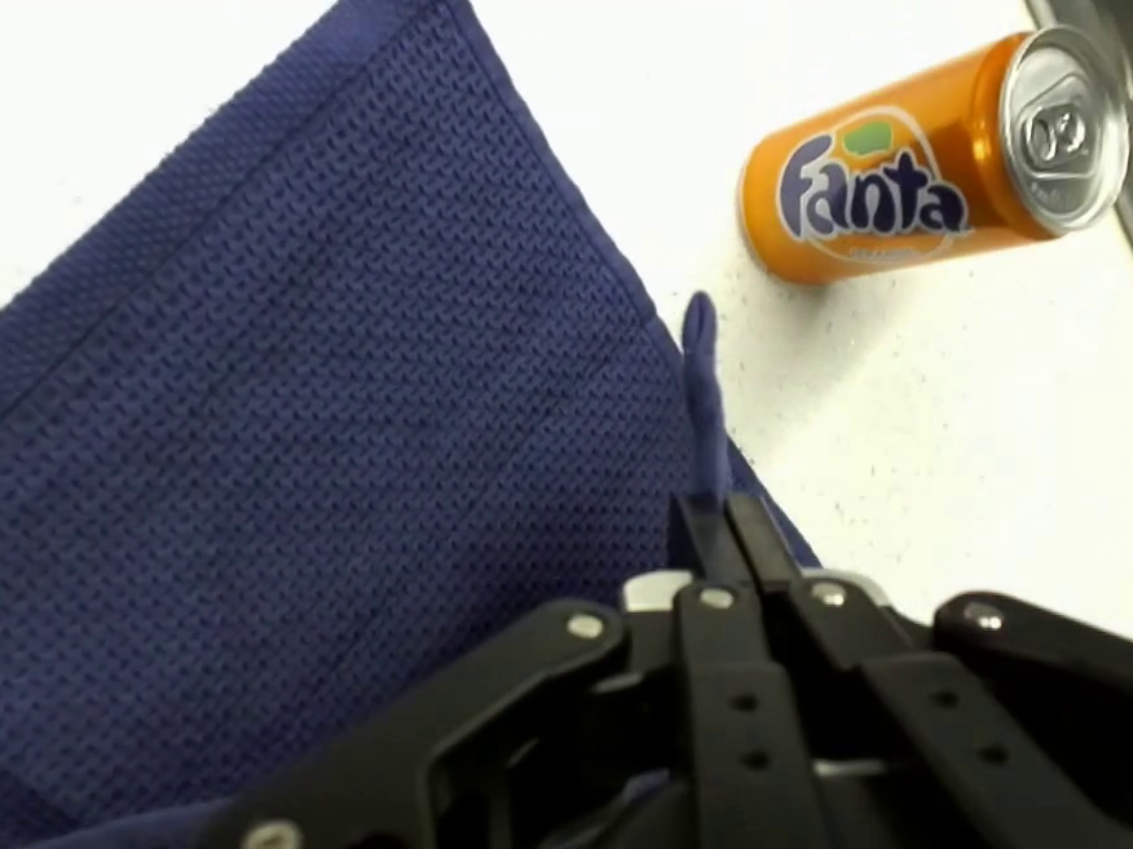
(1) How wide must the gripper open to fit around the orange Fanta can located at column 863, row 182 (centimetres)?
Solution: About 5.2 cm
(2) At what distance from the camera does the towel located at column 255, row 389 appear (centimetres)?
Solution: About 24.9 cm
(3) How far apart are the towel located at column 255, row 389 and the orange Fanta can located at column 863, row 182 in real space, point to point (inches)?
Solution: About 7.3 in
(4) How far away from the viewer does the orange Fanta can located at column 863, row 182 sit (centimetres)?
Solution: About 27.9 cm
